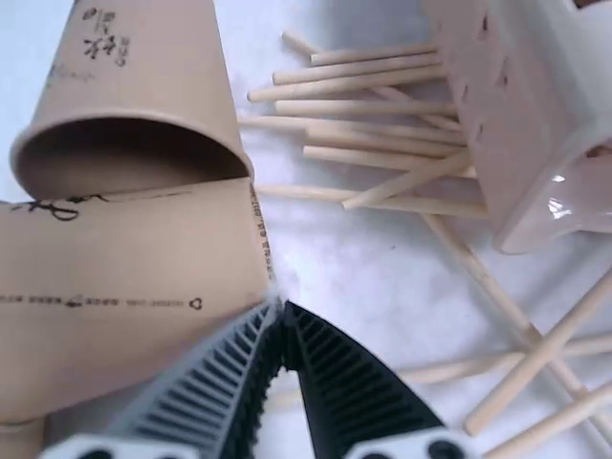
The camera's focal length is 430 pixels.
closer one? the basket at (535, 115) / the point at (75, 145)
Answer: The basket at (535, 115) is the nearer one.
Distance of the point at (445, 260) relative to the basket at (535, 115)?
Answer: Straight line: 0.078 m.
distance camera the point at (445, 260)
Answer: The depth is 0.162 m.
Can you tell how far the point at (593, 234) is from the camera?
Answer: That's 0.156 m.
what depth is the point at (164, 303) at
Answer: Depth: 0.113 m.
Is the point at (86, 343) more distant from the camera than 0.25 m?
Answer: No.
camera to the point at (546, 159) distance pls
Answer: Looks like 0.091 m.
